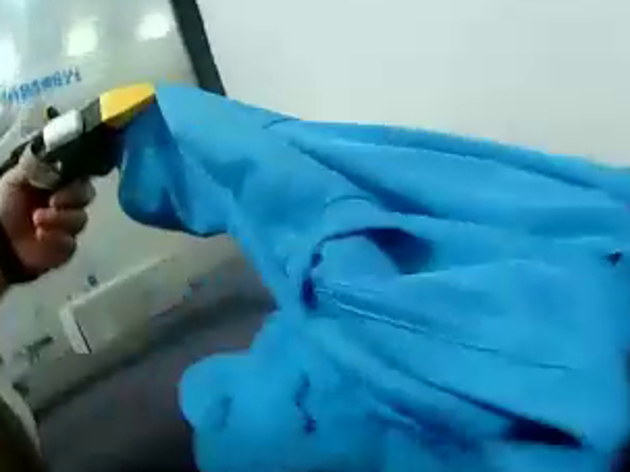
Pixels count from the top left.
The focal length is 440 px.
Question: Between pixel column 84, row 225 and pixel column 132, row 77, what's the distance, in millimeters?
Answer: 781 mm

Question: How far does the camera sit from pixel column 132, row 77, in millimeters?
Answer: 971 mm

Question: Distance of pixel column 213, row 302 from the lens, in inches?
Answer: 20.6 in

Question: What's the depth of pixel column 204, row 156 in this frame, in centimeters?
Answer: 26.6 cm

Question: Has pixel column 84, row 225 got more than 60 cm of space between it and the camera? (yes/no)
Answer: no

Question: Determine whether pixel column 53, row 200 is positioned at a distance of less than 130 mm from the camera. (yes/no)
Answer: no

